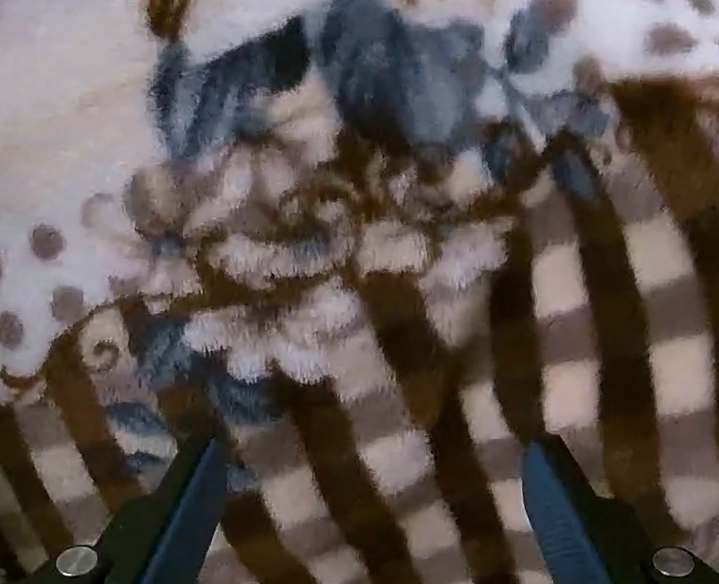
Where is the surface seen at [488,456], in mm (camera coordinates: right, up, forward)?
(38, -48, 162)

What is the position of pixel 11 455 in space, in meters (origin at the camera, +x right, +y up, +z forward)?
(-0.115, -0.054, 0.161)

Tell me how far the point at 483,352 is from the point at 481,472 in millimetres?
37

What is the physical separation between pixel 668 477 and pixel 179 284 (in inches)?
5.74

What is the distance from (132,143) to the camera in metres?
0.152

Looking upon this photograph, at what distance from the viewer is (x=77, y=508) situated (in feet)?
0.533

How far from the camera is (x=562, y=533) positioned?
0.089m

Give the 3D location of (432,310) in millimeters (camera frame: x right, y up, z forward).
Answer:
(20, -5, 157)

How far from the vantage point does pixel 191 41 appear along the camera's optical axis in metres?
0.150

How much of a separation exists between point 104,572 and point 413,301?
0.353 ft

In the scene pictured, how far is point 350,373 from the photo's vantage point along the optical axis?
16.0cm

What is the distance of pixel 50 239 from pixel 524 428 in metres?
0.148

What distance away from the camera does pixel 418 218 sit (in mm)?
154

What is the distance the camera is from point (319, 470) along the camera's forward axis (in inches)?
6.48

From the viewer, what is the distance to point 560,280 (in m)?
0.151

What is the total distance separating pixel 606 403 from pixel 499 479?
0.040 metres

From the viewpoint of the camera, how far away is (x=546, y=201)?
0.152 meters

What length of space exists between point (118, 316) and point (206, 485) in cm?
7.6
